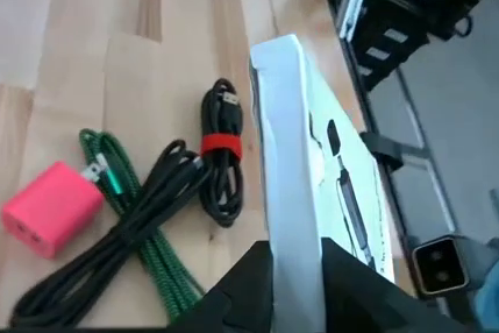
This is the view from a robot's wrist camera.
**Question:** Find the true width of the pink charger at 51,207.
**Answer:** 3.6 cm

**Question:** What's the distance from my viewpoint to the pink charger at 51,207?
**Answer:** 19.4 cm

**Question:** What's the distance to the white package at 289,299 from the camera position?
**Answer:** 9.0 cm

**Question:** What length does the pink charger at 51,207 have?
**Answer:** 6.6 cm

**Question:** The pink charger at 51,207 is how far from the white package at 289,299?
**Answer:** 15.6 cm

